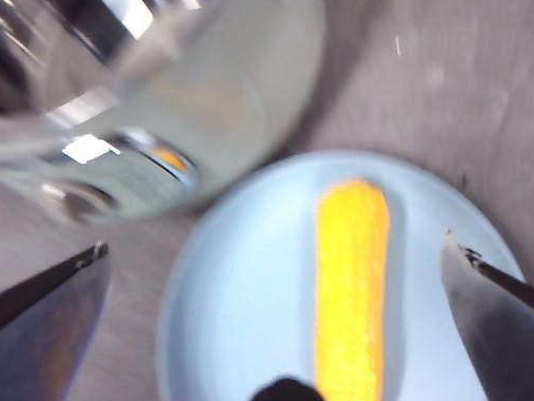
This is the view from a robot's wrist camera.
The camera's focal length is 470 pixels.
To line up with the corn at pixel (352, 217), the gripper must shift right.
Relative to where the jaws point in the wrist view, the light blue plate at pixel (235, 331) is 12.2 centimetres down.
Reaching the lid at pixel (64, 6) means the fingers travel 15.5 centimetres left, 5.4 centimetres up and 24.9 centimetres forward.
Seen from the camera, the light blue plate lies at a depth of 28.2 centimetres.
Ignoring sideways offset, the corn is ahead of the fingertips along the gripper's axis by 10.9 centimetres.
